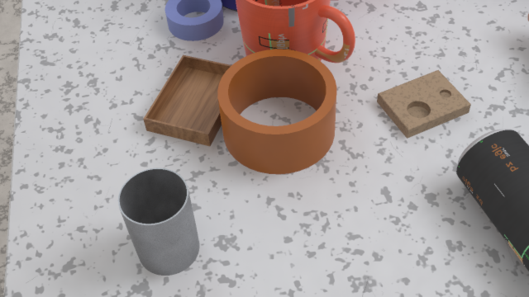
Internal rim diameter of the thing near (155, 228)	4.4 centimetres
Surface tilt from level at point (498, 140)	5 degrees
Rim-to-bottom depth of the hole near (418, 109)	0.6 centimetres
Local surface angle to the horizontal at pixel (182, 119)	0 degrees
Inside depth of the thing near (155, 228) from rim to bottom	6.1 centimetres
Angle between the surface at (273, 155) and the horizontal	90 degrees
